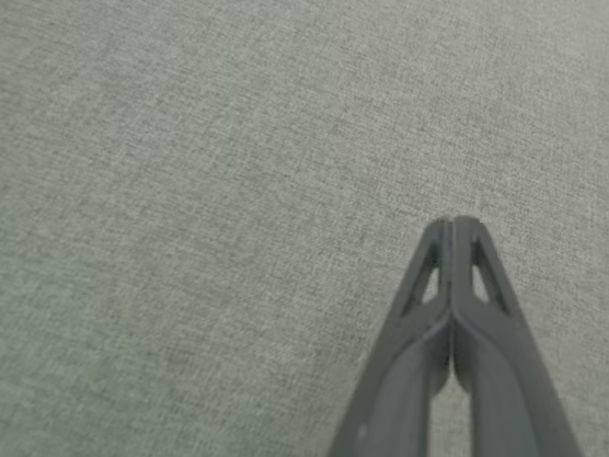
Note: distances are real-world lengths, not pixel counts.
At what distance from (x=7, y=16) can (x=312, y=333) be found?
144 mm

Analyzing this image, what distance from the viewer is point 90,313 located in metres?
0.14

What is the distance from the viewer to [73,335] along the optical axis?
0.14 meters

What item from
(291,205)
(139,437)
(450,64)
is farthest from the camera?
(450,64)

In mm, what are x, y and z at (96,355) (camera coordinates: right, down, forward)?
(-47, 30, 141)

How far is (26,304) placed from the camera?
0.476ft

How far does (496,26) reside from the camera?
24.3 centimetres

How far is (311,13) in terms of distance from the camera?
22.0 cm

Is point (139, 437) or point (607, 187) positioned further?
point (607, 187)

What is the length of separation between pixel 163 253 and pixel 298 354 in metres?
0.04

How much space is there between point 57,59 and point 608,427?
0.20 m

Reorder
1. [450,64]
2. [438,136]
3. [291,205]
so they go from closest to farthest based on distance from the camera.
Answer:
[291,205], [438,136], [450,64]

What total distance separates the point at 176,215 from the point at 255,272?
27 mm

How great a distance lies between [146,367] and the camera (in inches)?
5.51

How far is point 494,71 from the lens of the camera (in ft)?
0.72

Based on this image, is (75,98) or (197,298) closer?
(197,298)

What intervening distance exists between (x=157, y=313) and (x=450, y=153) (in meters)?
0.11

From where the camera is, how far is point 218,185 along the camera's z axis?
16.7cm

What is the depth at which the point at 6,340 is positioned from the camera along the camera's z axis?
141mm

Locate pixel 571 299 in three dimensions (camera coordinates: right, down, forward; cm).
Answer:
(8.6, 2.4, 15.9)

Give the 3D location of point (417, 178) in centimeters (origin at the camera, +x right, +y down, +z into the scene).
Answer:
(3.8, -1.7, 17.8)

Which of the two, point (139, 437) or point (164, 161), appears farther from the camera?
point (164, 161)
